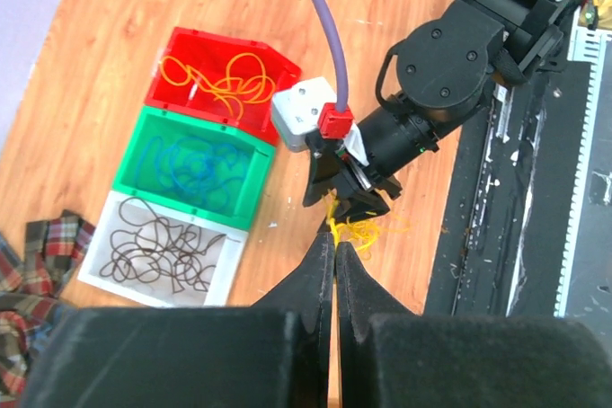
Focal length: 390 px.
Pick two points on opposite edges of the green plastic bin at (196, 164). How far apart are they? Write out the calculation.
True size ≈ 18.2 cm
Edges: (129, 144), (262, 187)
Size in the image = √((262 − 129)² + (187 − 144)²) = 140 px
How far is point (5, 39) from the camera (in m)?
0.59
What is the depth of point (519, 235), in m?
0.50
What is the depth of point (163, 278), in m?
0.54
